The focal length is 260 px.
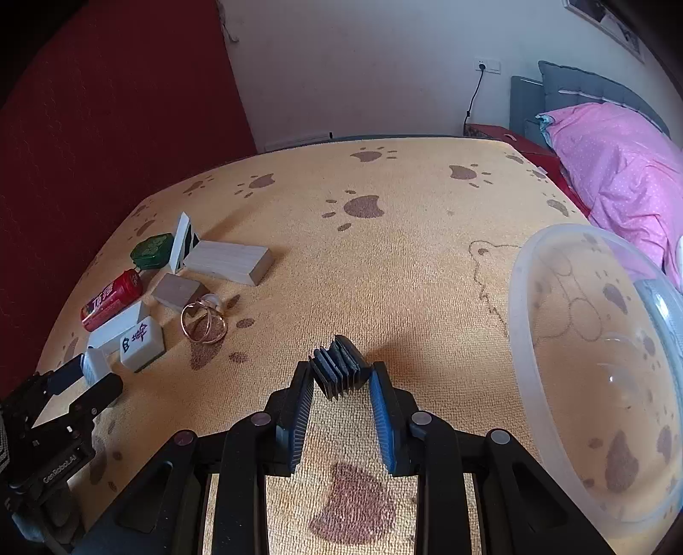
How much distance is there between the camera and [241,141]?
1.091 metres

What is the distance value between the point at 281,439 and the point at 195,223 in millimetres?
302

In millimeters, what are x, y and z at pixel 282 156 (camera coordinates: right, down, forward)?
(-97, -232, 369)

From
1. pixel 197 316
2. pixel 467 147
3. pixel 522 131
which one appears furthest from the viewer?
pixel 522 131

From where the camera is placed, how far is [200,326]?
0.177 metres

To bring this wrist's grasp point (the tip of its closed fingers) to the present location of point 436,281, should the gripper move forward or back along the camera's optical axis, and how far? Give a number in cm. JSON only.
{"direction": "forward", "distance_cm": 4.1}

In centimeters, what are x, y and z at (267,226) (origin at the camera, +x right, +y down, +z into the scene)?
(-7.3, -7.2, 24.1)

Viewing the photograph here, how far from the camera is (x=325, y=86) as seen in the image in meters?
1.049

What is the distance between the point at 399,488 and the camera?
99 mm

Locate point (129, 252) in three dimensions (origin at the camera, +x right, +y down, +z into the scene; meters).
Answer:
(-0.314, -0.072, 0.287)

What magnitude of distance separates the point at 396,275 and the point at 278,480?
0.481ft

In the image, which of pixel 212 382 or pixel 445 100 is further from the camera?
pixel 445 100

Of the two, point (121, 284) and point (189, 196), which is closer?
point (121, 284)

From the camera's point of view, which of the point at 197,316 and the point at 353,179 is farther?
the point at 353,179

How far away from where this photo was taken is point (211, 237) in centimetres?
25.0

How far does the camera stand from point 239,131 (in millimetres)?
1065

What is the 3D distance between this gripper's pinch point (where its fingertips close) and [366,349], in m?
0.024

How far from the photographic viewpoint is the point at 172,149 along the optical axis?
590mm

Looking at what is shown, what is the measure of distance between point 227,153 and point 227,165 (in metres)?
0.734

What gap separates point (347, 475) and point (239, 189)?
346mm

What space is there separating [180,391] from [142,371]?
0.050 metres

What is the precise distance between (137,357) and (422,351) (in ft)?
0.657

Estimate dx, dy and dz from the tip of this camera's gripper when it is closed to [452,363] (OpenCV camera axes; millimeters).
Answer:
(59, -2, 5)

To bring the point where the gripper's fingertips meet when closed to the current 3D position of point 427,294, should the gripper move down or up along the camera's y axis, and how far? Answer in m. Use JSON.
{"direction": "up", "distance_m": 0.041}

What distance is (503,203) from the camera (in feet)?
0.723

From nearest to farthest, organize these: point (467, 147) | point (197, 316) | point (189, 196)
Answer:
point (197, 316), point (467, 147), point (189, 196)

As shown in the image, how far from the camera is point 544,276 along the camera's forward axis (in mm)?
158
